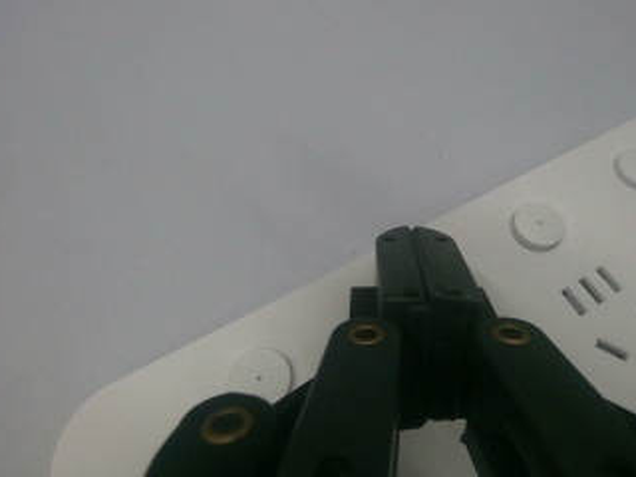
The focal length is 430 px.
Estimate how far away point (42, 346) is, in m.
0.132
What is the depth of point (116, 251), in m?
0.148
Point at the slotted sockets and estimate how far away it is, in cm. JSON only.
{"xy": [607, 307], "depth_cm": 11.1}
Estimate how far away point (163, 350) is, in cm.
13.2
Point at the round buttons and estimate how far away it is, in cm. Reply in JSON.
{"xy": [537, 227], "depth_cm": 12.0}
